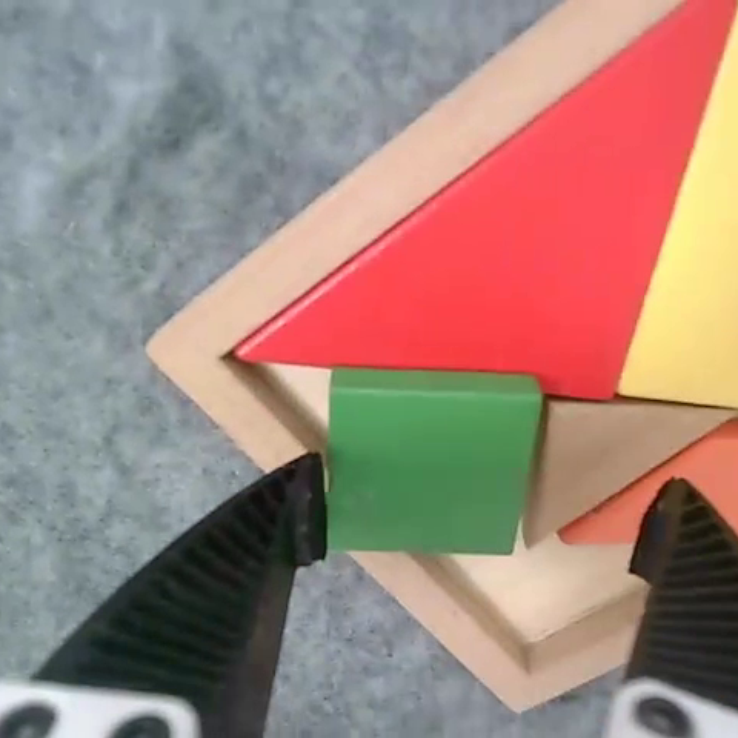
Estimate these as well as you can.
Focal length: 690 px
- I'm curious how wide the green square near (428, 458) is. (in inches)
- Around 1.5 in, I'd say.
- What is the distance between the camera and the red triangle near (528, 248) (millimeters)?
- About 113 mm from the camera.
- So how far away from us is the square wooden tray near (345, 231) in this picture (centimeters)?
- The depth is 11.2 cm.
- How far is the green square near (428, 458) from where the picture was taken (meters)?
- I'd estimate 0.122 m.
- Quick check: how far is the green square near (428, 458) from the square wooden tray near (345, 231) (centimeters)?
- My estimate is 4.2 cm.
